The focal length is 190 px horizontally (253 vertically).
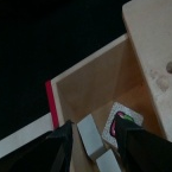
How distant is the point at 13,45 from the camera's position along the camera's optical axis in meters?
0.385

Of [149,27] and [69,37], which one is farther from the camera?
[69,37]

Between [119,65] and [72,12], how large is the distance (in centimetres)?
19.1

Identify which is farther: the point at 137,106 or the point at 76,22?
the point at 76,22

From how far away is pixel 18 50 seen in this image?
0.375 m

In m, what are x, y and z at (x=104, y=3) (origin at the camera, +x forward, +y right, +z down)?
(0.362, 0.036, -0.117)

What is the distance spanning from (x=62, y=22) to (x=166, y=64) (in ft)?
0.827

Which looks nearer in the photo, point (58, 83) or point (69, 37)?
point (58, 83)

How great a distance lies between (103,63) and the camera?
0.210 m

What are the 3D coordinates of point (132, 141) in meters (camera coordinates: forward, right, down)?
(0.107, 0.027, 0.024)

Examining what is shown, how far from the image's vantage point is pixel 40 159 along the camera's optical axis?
0.290ft

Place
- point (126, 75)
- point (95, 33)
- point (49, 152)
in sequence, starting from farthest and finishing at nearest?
point (95, 33) → point (126, 75) → point (49, 152)

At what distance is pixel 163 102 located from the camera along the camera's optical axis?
152 millimetres

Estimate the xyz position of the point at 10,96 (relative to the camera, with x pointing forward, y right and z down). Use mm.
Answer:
(331, -136, 14)

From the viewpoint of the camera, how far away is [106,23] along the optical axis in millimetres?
340

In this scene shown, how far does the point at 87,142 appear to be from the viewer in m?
0.217

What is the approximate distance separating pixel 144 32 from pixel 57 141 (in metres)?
0.124

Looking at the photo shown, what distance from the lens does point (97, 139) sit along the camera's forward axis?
0.705ft

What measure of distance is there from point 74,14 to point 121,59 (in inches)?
7.43

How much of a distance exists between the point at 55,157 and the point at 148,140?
0.166ft

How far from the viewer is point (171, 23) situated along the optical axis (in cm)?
18.0

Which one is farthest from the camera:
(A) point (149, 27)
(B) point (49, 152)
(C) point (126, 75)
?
(C) point (126, 75)

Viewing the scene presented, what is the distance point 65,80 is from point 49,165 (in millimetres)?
128
